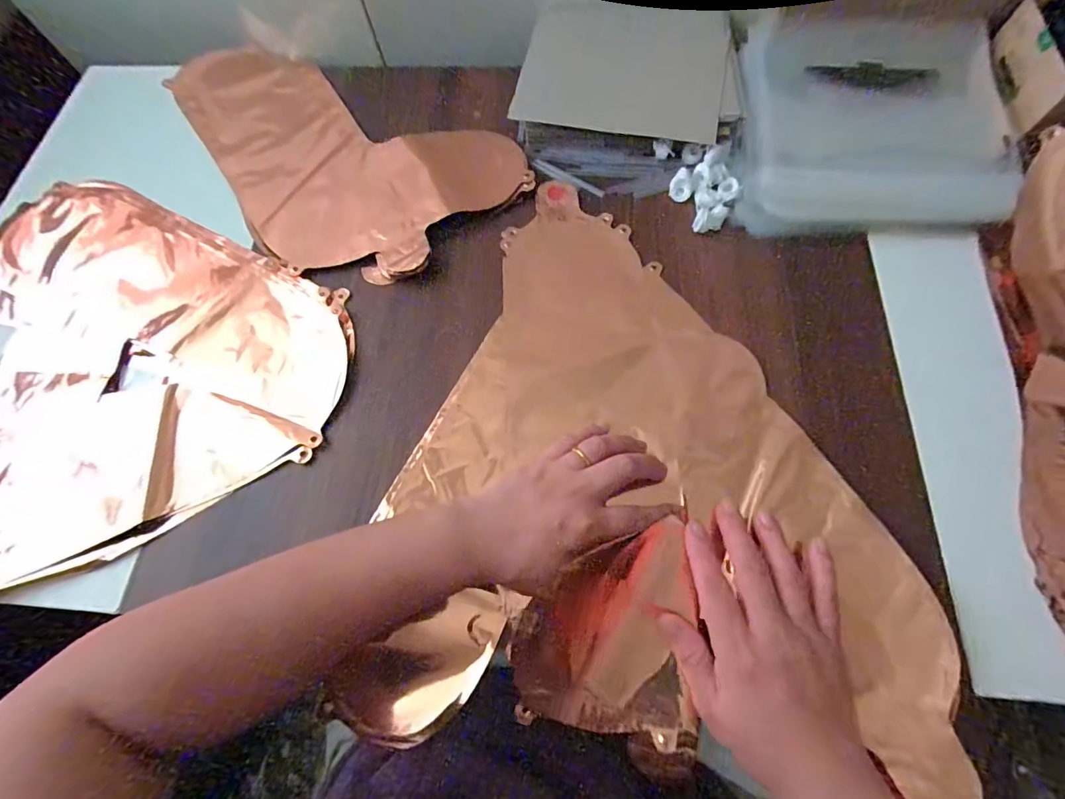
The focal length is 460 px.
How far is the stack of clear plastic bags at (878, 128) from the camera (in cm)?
40.9
